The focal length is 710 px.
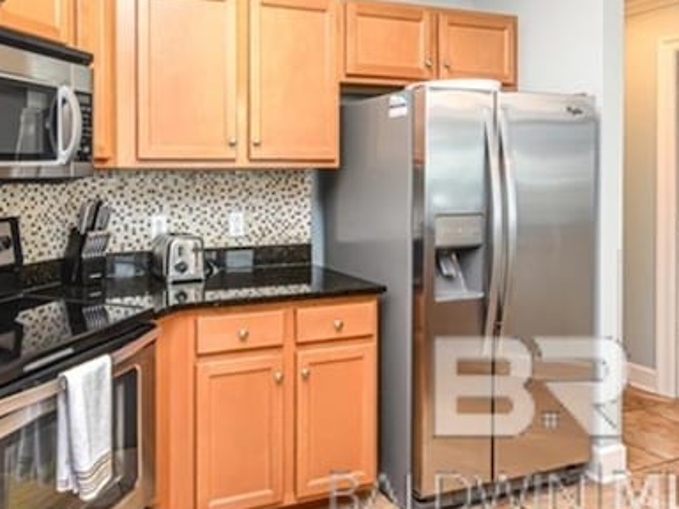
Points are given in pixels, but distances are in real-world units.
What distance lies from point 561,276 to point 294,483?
4.32 feet

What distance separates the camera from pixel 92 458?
5.78 feet

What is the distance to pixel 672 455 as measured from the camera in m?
3.37

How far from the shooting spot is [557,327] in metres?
2.86

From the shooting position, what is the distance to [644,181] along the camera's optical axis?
4.34 metres

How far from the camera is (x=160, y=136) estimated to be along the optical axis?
267 cm

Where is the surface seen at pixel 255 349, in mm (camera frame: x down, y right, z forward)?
(339, -302, 2522)

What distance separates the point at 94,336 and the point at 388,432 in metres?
1.40

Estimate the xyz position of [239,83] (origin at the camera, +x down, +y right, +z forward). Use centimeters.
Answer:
(-67, -40, 278)

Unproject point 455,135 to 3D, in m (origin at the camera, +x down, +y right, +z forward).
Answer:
(-0.44, 0.42, 2.59)

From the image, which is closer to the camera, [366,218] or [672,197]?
[366,218]

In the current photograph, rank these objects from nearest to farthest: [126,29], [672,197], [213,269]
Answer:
1. [126,29]
2. [213,269]
3. [672,197]

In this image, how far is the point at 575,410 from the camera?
2.96m

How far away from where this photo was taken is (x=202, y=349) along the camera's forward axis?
2.44 meters

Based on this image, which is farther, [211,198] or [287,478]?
[211,198]

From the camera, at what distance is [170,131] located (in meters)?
2.68

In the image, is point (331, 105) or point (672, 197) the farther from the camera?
point (672, 197)

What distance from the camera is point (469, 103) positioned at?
8.55 ft

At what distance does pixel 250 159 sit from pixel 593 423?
182 centimetres

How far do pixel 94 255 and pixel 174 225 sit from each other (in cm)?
42

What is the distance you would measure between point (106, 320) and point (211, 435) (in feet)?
2.23

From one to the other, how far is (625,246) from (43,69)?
11.9ft

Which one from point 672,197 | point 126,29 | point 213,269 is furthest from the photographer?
point 672,197
